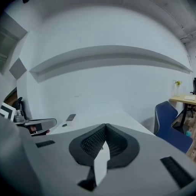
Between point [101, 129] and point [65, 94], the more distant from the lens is point [65, 94].
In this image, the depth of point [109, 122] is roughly 0.496 m.
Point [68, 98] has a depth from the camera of 0.640 m.
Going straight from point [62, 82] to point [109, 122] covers 0.660 m.
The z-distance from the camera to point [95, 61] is 0.591 m.
